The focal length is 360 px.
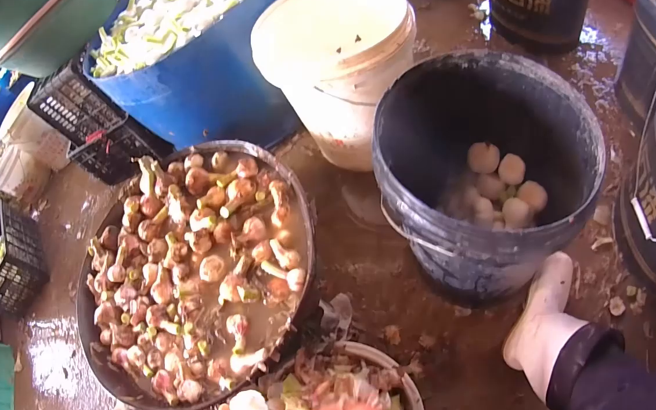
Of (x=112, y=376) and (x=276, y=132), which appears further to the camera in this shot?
(x=276, y=132)

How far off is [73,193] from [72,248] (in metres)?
0.332

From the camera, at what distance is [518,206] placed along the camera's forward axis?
0.556 metres

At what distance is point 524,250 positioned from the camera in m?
0.351

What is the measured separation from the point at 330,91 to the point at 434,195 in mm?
298

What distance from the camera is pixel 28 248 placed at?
1109 millimetres

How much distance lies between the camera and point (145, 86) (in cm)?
68.9

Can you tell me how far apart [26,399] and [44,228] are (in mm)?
784

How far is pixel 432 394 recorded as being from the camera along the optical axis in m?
0.606

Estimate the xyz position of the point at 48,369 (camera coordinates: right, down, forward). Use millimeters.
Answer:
(-971, 572, 882)

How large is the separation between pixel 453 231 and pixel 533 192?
1.044ft

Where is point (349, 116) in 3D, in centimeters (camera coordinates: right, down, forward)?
(4.6, -17.9, 72.0)

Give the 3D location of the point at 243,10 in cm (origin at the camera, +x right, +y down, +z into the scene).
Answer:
(-16.3, -41.4, 66.6)

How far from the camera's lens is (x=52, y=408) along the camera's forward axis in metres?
0.822

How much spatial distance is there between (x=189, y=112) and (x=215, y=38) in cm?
22.4

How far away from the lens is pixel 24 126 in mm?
1124

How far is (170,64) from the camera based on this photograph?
673 mm

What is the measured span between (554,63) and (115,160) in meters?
1.478

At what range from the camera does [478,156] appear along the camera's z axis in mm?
618
